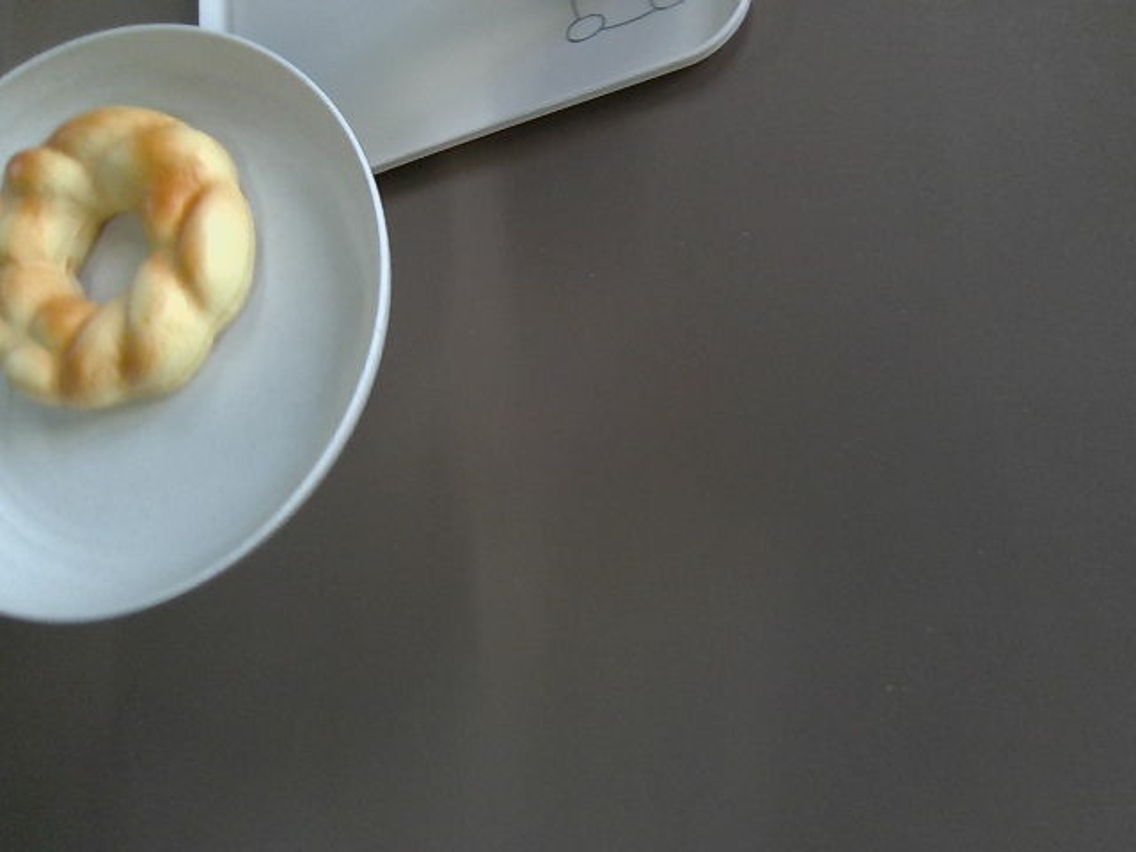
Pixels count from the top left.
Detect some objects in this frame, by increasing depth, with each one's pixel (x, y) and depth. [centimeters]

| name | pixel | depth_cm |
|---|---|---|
| braided bread ring | [57, 345] | 25.7 |
| white bowl | [130, 508] | 25.9 |
| white tray | [412, 78] | 41.8 |

